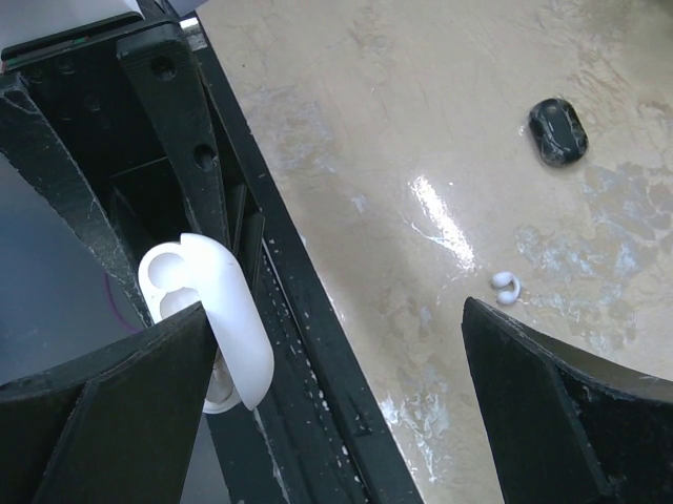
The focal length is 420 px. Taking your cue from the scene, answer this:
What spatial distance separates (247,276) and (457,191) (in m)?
0.266

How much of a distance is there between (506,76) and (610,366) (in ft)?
1.347

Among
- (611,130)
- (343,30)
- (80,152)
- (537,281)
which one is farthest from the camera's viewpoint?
(343,30)

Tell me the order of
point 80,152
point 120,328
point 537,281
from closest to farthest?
point 80,152
point 537,281
point 120,328

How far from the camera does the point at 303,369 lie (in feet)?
1.239

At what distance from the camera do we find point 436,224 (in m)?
0.390

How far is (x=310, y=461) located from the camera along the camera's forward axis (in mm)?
350

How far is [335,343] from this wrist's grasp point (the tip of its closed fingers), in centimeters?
24.0

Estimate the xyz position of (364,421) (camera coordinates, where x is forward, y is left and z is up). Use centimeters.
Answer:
(35.4, -1.7, -14.0)

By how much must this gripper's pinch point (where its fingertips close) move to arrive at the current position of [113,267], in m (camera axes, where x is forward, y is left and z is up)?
(0.005, 0.086, 0.015)

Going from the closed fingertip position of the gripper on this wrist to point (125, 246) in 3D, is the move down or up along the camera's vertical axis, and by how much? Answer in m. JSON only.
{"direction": "up", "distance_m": 0.022}

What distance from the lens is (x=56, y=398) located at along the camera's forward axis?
2.55 inches

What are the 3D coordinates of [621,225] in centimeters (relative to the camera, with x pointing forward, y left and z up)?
(34.7, -23.5, 2.8)

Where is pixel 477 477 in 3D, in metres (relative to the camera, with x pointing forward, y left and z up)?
(0.319, -0.104, -0.171)

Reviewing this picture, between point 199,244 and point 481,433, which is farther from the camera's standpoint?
point 481,433

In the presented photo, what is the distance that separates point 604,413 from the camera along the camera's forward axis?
68mm

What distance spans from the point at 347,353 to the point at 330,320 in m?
0.035

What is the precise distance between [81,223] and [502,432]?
15.7cm

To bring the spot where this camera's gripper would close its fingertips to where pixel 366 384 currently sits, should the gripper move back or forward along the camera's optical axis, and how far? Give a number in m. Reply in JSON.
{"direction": "forward", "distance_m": 0.213}

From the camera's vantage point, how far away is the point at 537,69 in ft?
1.354

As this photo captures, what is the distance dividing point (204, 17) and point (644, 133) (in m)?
0.554

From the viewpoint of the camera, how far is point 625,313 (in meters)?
0.327

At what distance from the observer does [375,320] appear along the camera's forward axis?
14.86 inches

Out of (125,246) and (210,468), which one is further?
(210,468)

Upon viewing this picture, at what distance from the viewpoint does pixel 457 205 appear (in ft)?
1.281

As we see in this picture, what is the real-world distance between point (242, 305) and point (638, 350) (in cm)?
32.1

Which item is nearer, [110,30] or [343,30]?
[110,30]
